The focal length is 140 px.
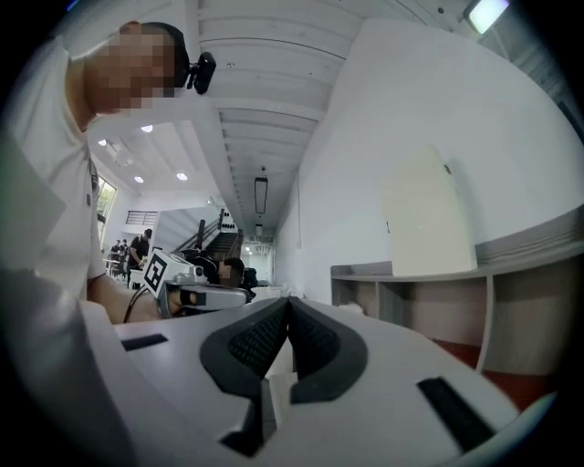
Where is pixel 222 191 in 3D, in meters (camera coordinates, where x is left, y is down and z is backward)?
(1.343, -0.760, -2.456)

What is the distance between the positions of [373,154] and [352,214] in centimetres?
33.9

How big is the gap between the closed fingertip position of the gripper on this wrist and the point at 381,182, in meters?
0.64

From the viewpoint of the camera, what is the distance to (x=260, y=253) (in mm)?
5108

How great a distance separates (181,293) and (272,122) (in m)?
1.85

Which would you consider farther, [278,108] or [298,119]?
[298,119]

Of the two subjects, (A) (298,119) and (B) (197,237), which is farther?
(B) (197,237)

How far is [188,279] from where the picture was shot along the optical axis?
0.18m

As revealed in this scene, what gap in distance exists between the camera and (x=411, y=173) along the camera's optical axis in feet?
1.03

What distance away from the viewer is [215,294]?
0.16 metres

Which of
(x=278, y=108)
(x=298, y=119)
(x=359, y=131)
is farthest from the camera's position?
(x=298, y=119)

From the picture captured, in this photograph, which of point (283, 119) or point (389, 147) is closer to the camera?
point (389, 147)

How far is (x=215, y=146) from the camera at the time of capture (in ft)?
4.80

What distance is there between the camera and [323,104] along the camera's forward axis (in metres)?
1.09

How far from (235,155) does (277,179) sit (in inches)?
34.19

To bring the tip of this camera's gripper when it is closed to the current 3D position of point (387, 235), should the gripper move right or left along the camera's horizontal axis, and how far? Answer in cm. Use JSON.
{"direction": "right", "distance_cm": 40.1}

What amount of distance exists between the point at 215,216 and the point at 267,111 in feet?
20.61

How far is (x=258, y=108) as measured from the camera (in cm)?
101.1

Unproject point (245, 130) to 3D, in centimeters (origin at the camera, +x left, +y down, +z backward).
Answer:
(58.4, -126.4, -146.2)

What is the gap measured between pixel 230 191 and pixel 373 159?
2505 millimetres

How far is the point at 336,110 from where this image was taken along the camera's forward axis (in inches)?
35.49

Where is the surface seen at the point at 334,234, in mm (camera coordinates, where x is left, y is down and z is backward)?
(-304, 27, -946)

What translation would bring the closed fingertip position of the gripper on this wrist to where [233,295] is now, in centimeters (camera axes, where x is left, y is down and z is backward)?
(7.0, 3.2, -5.8)

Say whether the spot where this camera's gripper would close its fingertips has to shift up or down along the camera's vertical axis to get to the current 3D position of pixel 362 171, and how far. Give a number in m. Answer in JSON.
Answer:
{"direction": "up", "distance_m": 0.370}

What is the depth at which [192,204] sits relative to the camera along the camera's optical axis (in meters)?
5.81

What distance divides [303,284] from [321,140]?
5.190 ft

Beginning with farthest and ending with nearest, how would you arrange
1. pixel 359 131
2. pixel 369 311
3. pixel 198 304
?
pixel 359 131
pixel 369 311
pixel 198 304
